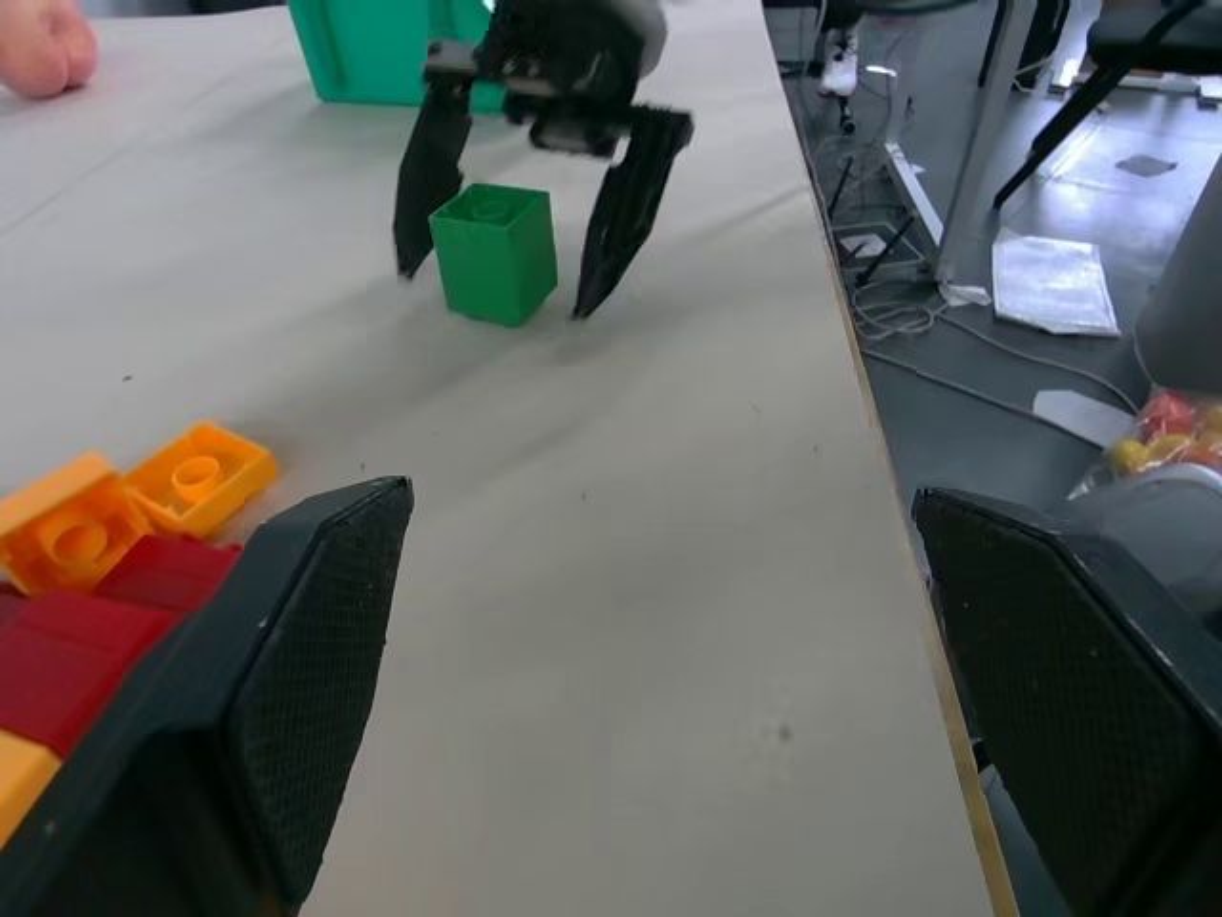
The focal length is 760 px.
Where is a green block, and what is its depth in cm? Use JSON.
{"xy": [493, 243], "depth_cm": 27.7}
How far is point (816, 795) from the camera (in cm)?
15.1
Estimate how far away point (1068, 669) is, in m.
0.071
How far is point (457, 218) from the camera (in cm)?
28.7
